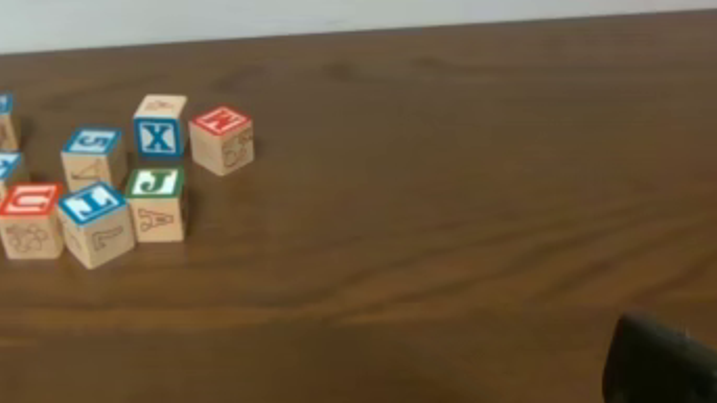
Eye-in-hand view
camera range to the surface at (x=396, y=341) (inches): 13
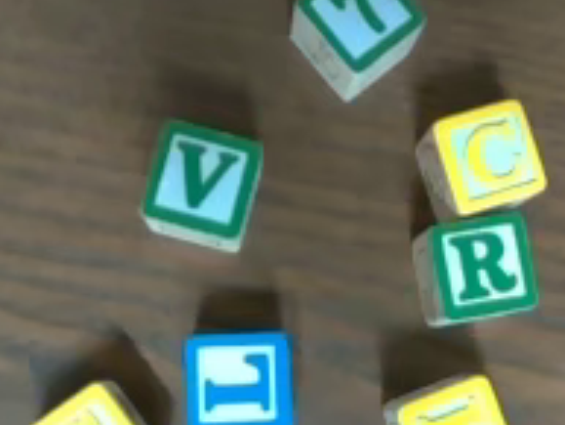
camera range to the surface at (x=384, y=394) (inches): 12
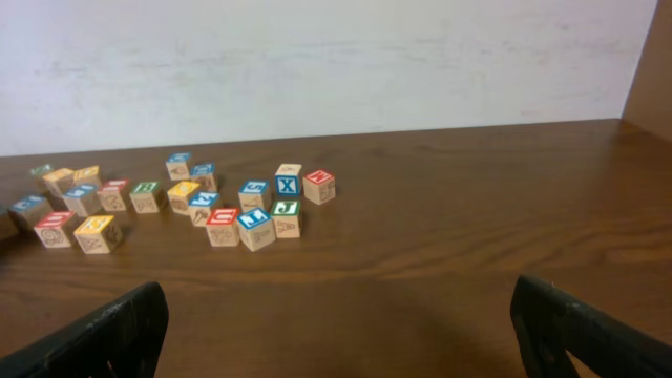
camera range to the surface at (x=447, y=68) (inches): 22
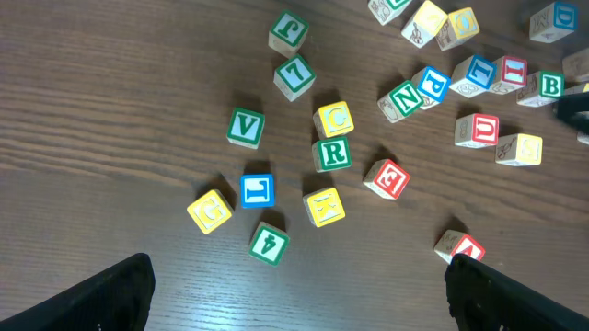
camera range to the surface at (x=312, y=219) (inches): 11
